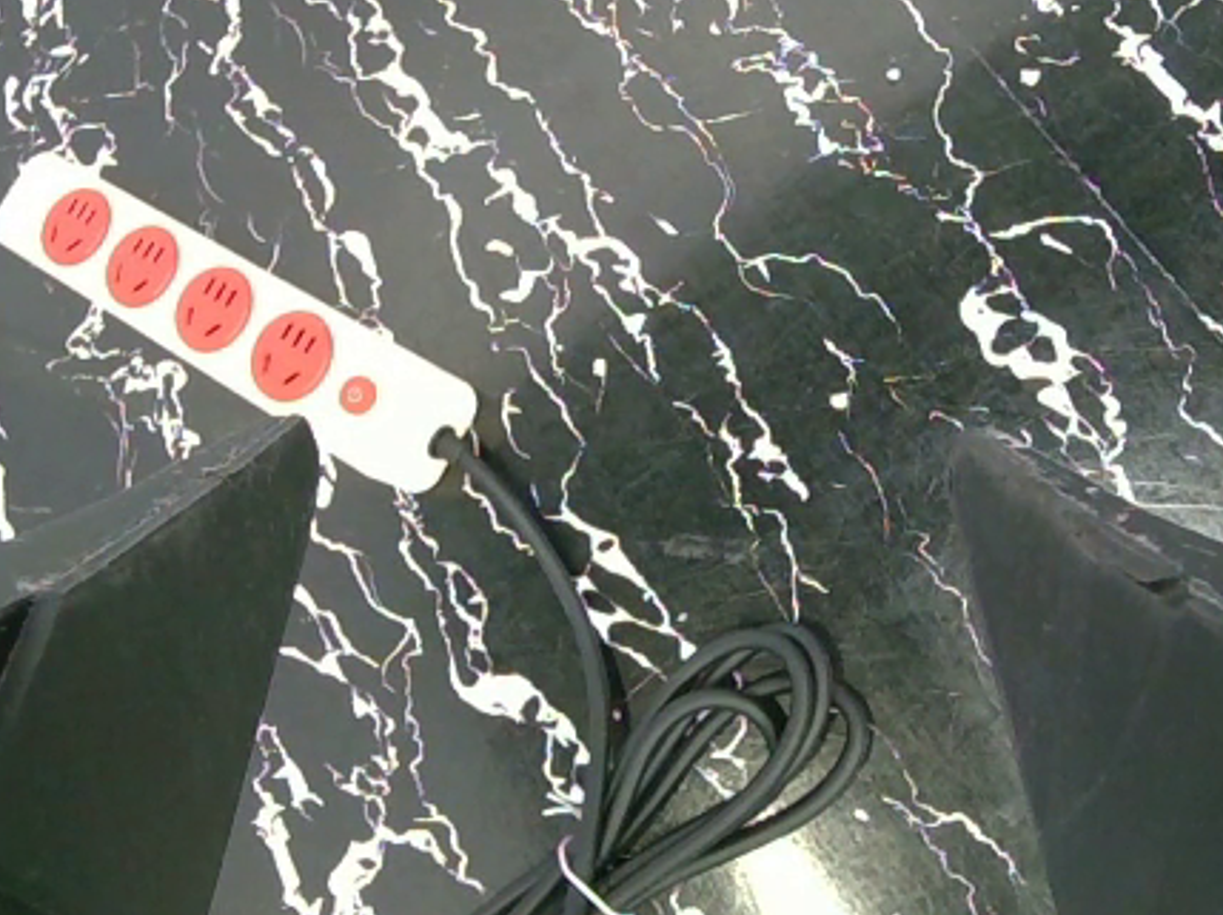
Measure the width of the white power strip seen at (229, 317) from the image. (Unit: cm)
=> 4.5 cm
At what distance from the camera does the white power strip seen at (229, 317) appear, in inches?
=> 17.2 in
